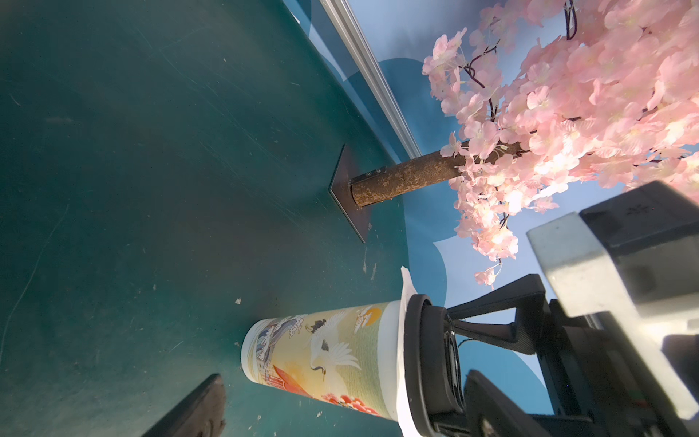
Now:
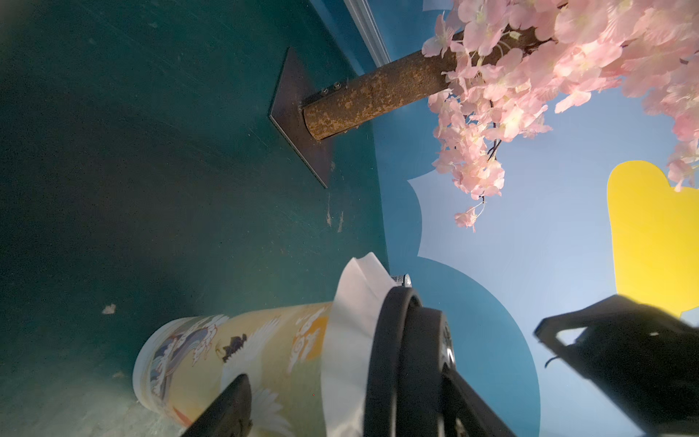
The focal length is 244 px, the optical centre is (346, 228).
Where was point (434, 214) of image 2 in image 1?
[458, 275]
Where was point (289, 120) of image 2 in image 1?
[342, 192]
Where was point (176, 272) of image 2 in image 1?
[269, 287]
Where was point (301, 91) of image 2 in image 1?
[351, 173]
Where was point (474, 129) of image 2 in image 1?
[485, 204]
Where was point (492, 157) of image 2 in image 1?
[503, 226]
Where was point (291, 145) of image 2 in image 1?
[342, 209]
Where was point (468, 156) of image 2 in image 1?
[482, 225]
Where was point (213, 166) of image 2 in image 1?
[295, 221]
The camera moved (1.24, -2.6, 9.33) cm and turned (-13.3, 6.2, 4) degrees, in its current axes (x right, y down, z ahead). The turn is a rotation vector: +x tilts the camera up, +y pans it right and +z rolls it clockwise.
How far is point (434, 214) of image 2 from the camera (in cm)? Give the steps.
In image 1: (458, 275)
Lens distortion: small
With the camera's turn undone = (458, 275) rotated by (13.3, -6.2, -4) degrees = (427, 210)
Parallax in x = 427 - 434 = -7 px, too small to triangulate
Depth by eye ≈ 64.8 cm
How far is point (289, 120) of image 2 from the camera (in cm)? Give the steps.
In image 1: (342, 192)
Lens distortion: small
With the camera's turn undone = (342, 192) rotated by (13.3, -6.2, -4) degrees = (309, 132)
Parallax in x = 309 - 289 = 20 px
Pixels from centre = 309 - 346 = -37 px
Depth = (focal length · move right - pixels from centre · move ahead) / parallax = (244 · 1.24 - (-37) · 9.33) / 20 = (302.56 - (-345.21)) / 20 = 647.77 / 20 = 32.4 cm
